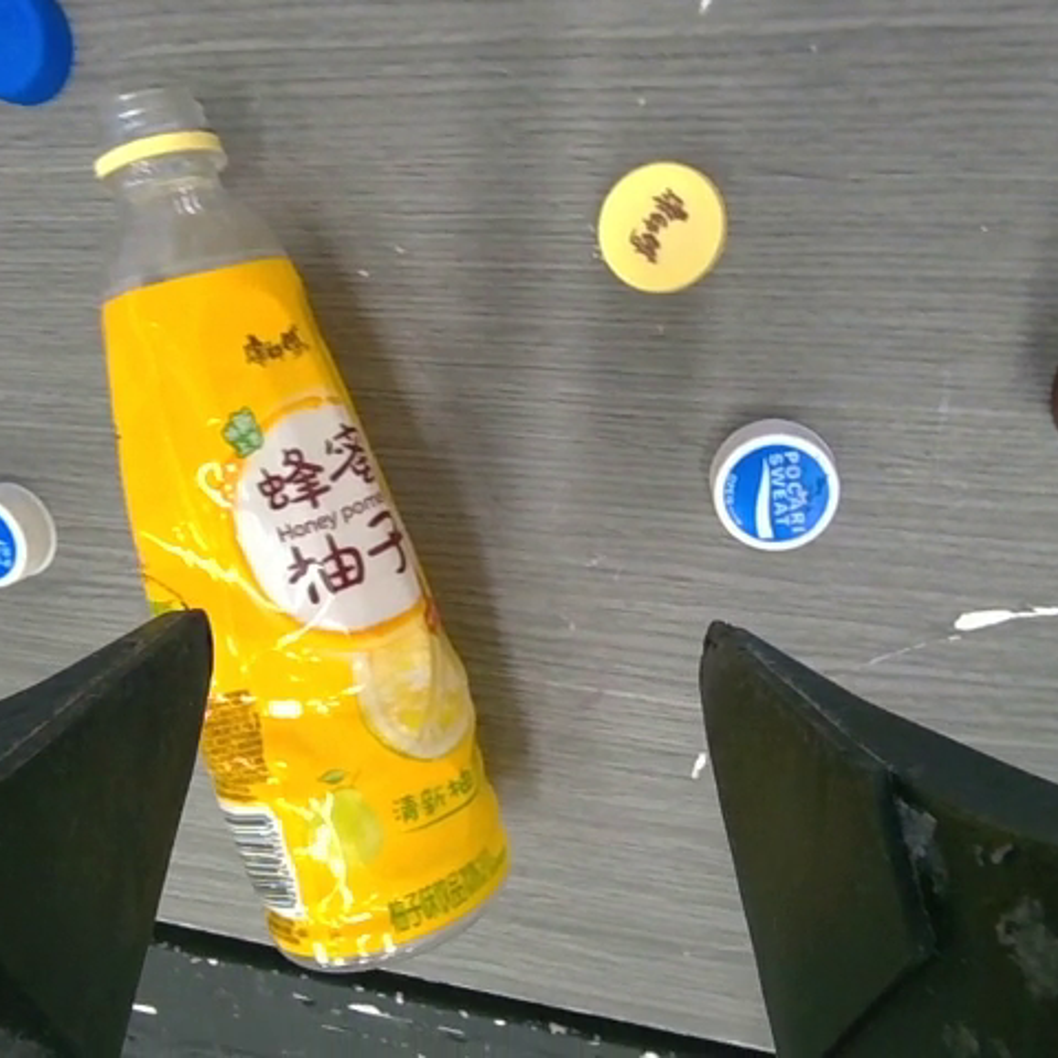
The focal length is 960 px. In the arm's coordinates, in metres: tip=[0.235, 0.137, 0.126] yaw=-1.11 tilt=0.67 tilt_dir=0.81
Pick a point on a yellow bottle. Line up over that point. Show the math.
Yellow bottle: at (342, 754)
Going straight down, the gripper lands at: (569, 490)
Gap right in the image ≈ -0.043 m
Gap up in the image ≈ -0.056 m
Image right, in the arm's axes = (cos(yaw), sin(yaw)) = (cos(-1.11), sin(-1.11)) = (0.445, -0.896)
Image up, in the arm's axes = (-sin(yaw), cos(yaw)) = (0.896, 0.445)
Move = gap right * image right + gap up * image up = -0.043 * (0.445, -0.896) + (-0.056) * (0.896, 0.445) = (-0.069, 0.014) m
Target = tip + move = (0.235, 0.137) + (-0.069, 0.014) = (0.166, 0.151) m
Length of the move = sqrt((-0.069)^2 + 0.014^2) = 0.070 m
Lined up already (within 0.02 m)? 0.070 >= 0.02, so no
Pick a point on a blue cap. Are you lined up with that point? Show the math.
Blue cap: at (5, 65)
Going straight down, the gripper lands at: (569, 490)
Gap right in the image ≈ -0.149 m
Gap up in the image ≈ 0.110 m
Image right, in the arm's axes = (cos(yaw), sin(yaw)) = (cos(-1.11), sin(-1.11)) = (0.445, -0.896)
Image up, in the arm's axes = (-sin(yaw), cos(yaw)) = (0.896, 0.445)
Move = gap right * image right + gap up * image up = -0.149 * (0.445, -0.896) + 0.110 * (0.896, 0.445) = (0.032, 0.182) m
Target = tip + move = (0.235, 0.137) + (0.032, 0.182) = (0.267, 0.319) m
Length of the move = sqrt(0.032^2 + 0.182^2) = 0.185 m
Lined up (within 0.02 m)? 0.185 >= 0.02, so no
